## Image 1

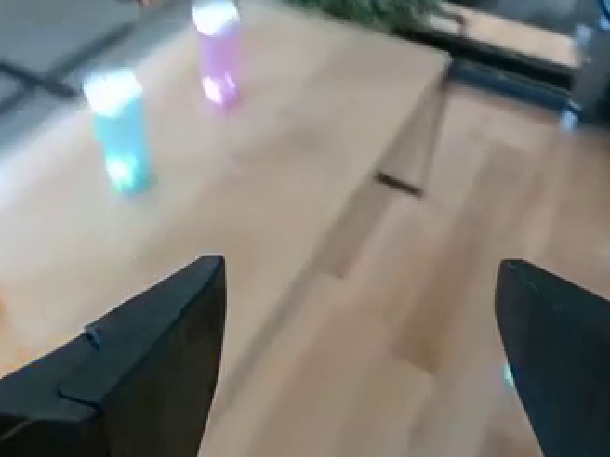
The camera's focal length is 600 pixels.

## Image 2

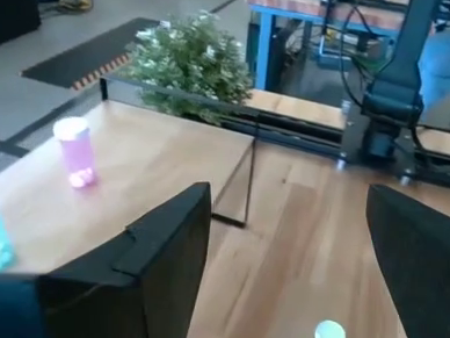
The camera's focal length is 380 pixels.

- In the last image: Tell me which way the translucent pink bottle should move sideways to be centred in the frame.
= right
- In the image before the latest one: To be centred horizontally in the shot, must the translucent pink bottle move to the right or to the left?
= right
